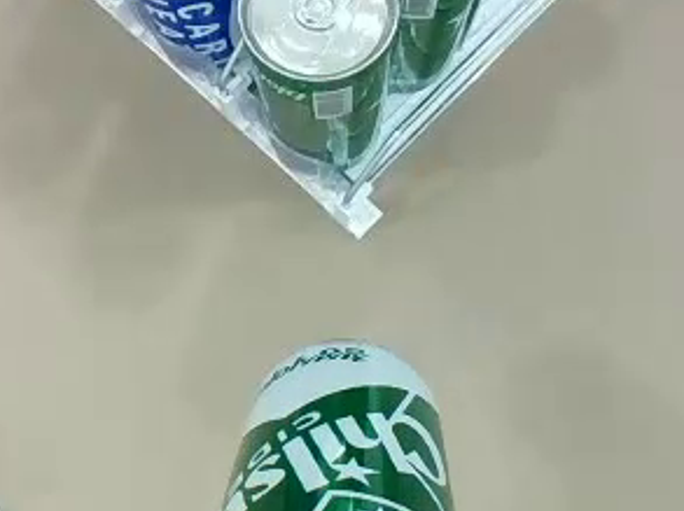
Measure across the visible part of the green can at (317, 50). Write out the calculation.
Real size ~ 4.8 cm
Edge pixels: (243, 38), (388, 62)
Size in the image = sqrt((388 - 243)**2 + (62 - 38)**2) = 147 px
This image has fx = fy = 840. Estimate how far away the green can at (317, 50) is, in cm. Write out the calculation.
Depth = focal length * real size / size in the image = 840 * 4.8 / 147 = 27.4 cm
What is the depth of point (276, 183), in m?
0.398
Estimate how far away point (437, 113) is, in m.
0.391
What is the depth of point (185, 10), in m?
0.315
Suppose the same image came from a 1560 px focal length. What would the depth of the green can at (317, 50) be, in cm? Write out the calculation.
Depth = focal length * real size / size in the image = 1560 * 4.8 / 147 = 50.9 cm
